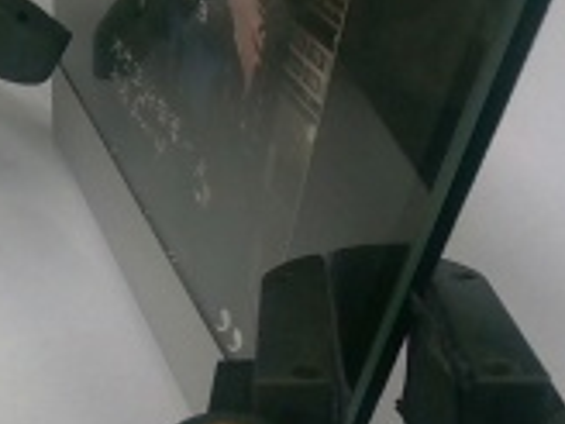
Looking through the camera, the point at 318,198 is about 3.7 in away.
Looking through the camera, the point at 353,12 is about 3.3 in away.
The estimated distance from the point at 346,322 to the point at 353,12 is 1.5 in.
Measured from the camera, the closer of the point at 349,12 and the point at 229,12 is the point at 349,12.
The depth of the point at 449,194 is 3.0 in.
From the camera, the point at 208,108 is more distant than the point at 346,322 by 1.4 in.
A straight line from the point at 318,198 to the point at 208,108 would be 1.7 in long.
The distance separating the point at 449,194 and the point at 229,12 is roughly 2.0 in.
